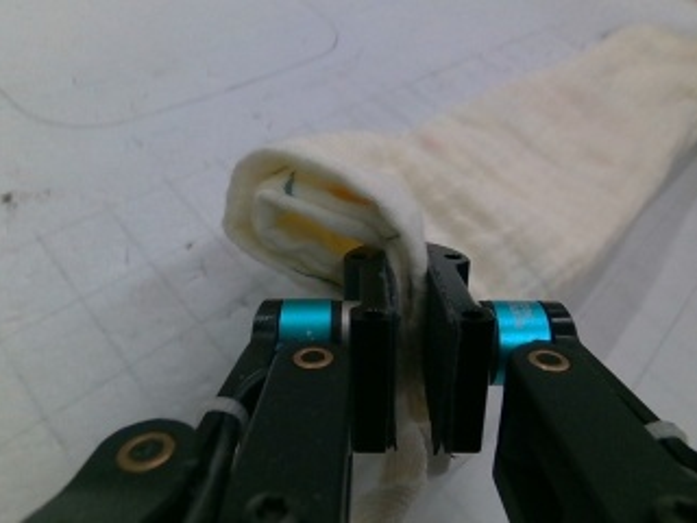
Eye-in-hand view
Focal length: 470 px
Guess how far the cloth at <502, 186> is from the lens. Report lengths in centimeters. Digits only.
14.6
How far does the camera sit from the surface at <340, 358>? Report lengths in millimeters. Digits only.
69
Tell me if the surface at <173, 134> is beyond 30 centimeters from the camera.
No.
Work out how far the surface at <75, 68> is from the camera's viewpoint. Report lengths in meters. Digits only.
0.176
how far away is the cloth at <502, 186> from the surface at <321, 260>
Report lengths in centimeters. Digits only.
6.8
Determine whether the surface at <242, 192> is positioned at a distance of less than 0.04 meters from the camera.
No.
